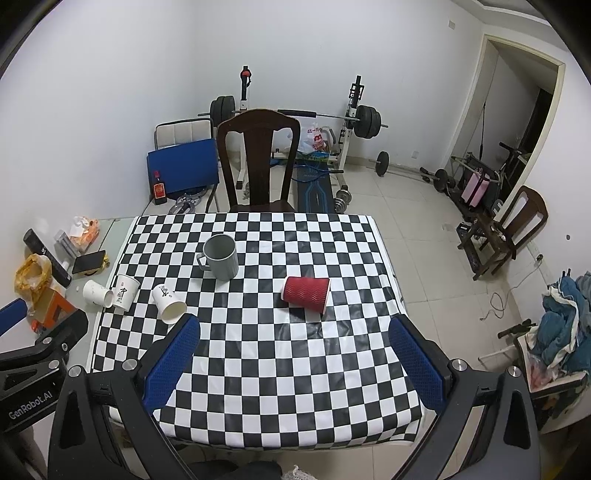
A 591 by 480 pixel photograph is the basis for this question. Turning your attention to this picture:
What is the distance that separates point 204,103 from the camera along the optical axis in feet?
5.917

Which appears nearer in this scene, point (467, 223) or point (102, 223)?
point (102, 223)

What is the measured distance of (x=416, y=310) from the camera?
135.3 cm

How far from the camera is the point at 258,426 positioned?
365 mm

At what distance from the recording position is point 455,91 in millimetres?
1631

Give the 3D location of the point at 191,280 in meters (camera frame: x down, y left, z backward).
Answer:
(0.082, 0.282, -0.574)

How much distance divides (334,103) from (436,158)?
1.577 metres

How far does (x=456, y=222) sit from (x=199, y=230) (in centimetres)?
254.6

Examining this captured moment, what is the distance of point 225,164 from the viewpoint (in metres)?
1.077

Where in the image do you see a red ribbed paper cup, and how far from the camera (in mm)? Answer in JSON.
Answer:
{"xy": [306, 291], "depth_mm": 513}

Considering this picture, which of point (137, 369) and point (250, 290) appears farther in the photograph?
point (250, 290)

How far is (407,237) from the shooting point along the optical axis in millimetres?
1800

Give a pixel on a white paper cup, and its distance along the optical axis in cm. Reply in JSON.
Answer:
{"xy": [169, 304], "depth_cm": 45.3}

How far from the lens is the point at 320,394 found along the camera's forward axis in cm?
42.3

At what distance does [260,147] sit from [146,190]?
29.79 inches

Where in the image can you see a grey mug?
(221, 257)

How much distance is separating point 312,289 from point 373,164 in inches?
97.66

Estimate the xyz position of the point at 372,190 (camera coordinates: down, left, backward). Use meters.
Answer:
(-0.614, -0.799, -2.194)

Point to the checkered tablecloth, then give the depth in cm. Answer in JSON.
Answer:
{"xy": [296, 369], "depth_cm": 45.8}

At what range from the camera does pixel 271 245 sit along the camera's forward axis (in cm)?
67.5

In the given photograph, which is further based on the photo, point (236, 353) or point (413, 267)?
point (413, 267)
